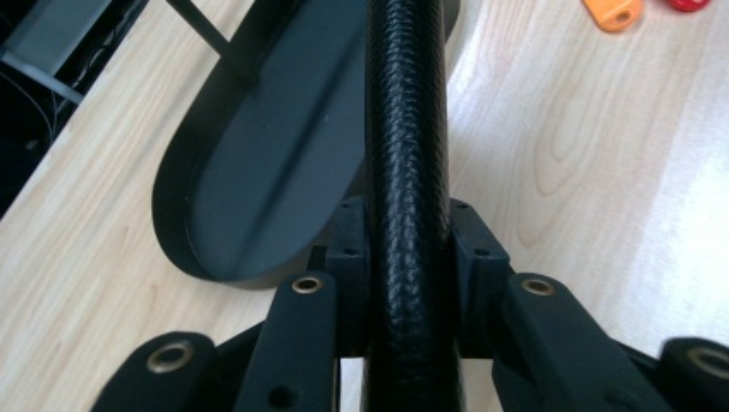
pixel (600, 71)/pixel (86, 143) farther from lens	pixel (86, 143)
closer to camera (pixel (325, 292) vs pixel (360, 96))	pixel (325, 292)
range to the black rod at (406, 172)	9 centimetres
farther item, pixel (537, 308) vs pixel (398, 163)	pixel (398, 163)
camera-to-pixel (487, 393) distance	18 centimetres
